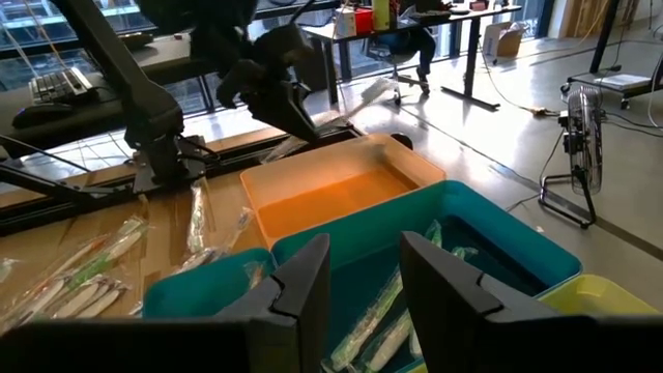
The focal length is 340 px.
From this vantage point, how far off is the spot at [630, 42]? Give it in inches. Answer in JSON. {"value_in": 149.8}
From this vantage point, how far off is the spot at [189, 17]? Give it in inches. Answer in JSON. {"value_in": 15.7}
From this vantage point, how far off is the spot at [404, 265]? Give it in inches. Answer in JSON. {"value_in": 3.8}
From this vantage point, how far off is the spot at [603, 72]? Give it in inches. Answer in JSON. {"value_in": 123.5}
